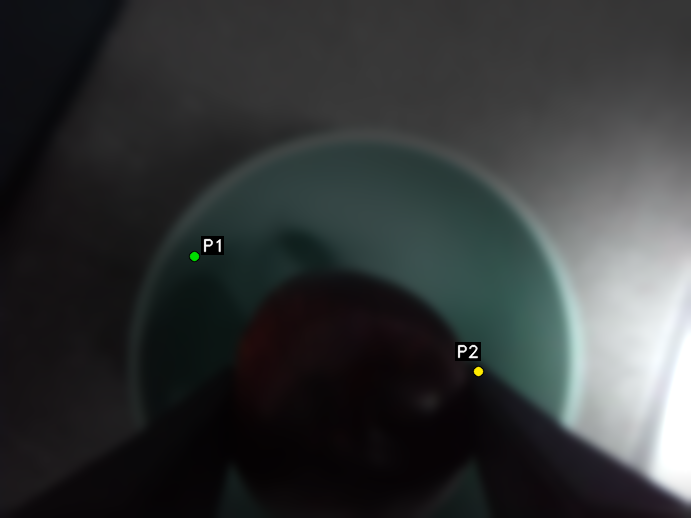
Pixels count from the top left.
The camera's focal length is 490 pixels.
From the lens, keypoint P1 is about 144 millimetres away.
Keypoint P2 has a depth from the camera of 113 millimetres.
